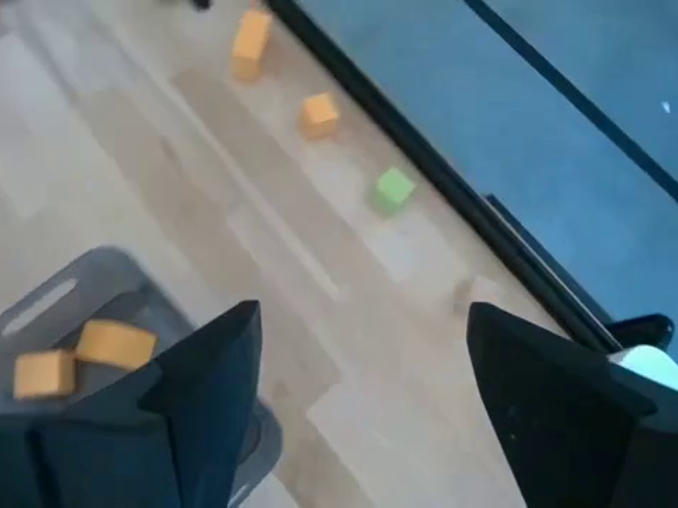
> If the plain tan block at x=319, y=115 rolls and bumps the small tan block at x=115, y=343, does the small tan block at x=115, y=343 get pushed left or right as the camera sees it?
Left
> To give the light green cube at x=394, y=188 more sideways clearance from the small tan block at x=115, y=343, which way should the light green cube at x=394, y=188 be slid in the image, right or left?
Right
